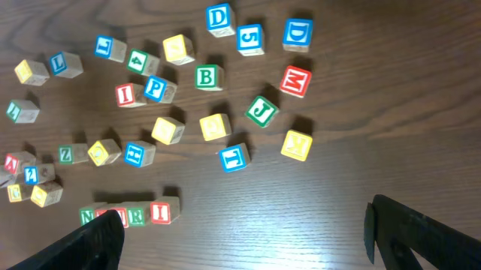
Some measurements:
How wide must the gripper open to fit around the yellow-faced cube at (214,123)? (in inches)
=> 1.4 in.
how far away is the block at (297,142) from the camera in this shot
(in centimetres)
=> 29.1 cm.
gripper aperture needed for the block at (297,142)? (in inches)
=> 1.2 in.
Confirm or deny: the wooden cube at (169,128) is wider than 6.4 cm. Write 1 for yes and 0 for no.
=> 0
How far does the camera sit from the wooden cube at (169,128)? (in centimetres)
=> 33.6 cm.
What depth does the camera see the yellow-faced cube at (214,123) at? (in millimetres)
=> 318 mm.
